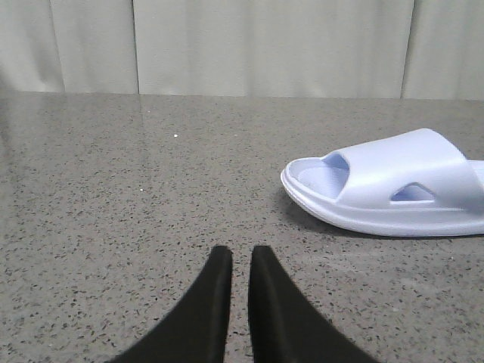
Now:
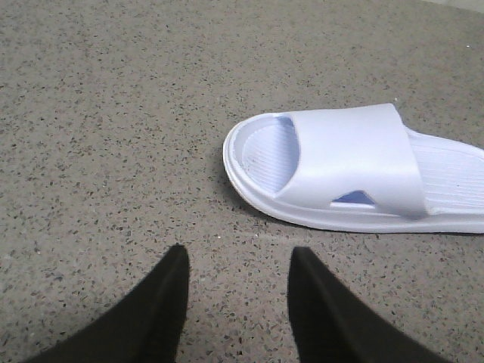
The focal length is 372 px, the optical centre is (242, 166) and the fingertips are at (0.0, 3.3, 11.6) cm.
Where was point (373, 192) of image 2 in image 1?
[427, 182]
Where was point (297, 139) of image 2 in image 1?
[346, 164]
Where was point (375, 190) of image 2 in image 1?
[428, 180]
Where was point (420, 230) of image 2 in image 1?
out of view
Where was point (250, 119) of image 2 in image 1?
[300, 158]
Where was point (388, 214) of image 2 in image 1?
[451, 208]
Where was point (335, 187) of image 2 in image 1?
[390, 182]
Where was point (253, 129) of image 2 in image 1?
[304, 167]
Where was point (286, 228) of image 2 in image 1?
[355, 239]
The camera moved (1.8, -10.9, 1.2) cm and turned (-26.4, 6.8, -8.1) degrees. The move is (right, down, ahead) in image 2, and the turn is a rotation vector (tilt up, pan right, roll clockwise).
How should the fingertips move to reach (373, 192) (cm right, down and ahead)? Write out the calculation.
Same point in image 1: (427, 182)
Lens distortion: small
Without the rotation = (427, 182) rotated by (26.4, -6.8, 8.1) degrees = (394, 30)
Shift in y = 30 − 192 = -162 px
Pixels from centre = 30 − 166 = -136 px
Depth = (focal length × move down − pixels from centre × move ahead) / shift = (372 × (-10.9) − (-136) × 1.2) / (-162) = (-4054.8 − (-163.2)) / (-162) = -3891.6 / (-162) = 24.0 cm
Right of the camera = (x − centre x) × depth / focal length = (373 − 242) × 24.0 / 372 = 8.5 cm
Down from the camera = (y − centre y) × depth / focal length = (192 − 166) × 24.0 / 372 = 1.7 cm
From the fingertips = (right, down, depth) − fingertips = (8.5, 1.7, 24.0) − (0.0, 3.3, 11.6) = (8.5, -1.6, 12.4) cm
Between the fingers? no
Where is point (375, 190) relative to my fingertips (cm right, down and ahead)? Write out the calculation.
Same point in image 1: (428, 180)
Lens distortion: small
Without the rotation = (428, 180) rotated by (26.4, -6.8, 8.1) degrees = (395, 28)
Shift in y = 28 − 190 = -162 px
Pixels from centre = 28 − 166 = -138 px
Depth = (focal length × move down − pixels from centre × move ahead) / shift = (372 × (-10.9) − (-138) × 1.2) / (-162) = (-4054.8 − (-165.6)) / (-162) = -3889.2 / (-162) = 24.0 cm
Right of the camera = (x − centre x) × depth / focal length = (375 − 242) × 24.0 / 372 = 8.6 cm
Down from the camera = (y − centre y) × depth / focal length = (190 − 166) × 24.0 / 372 = 1.5 cm
From the fingertips = (right, down, depth) − fingertips = (8.6, 1.5, 24.0) − (0.0, 3.3, 11.6) = (8.6, -1.8, 12.4) cm
Between the fingers? no
